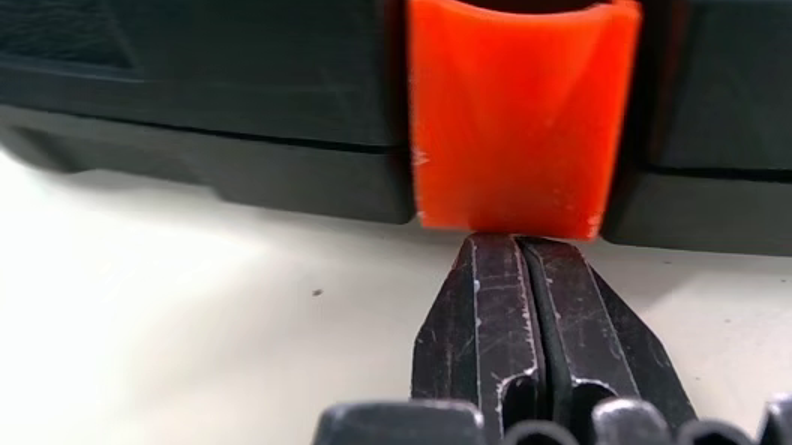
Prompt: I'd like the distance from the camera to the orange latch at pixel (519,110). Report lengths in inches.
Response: 2.8in

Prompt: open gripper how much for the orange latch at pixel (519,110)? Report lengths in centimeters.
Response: 2.7cm

